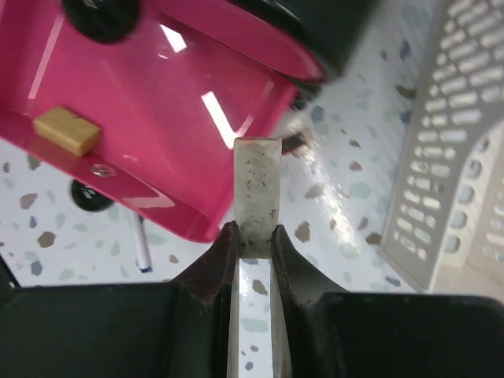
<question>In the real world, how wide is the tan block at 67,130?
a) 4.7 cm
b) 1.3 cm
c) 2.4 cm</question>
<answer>c</answer>
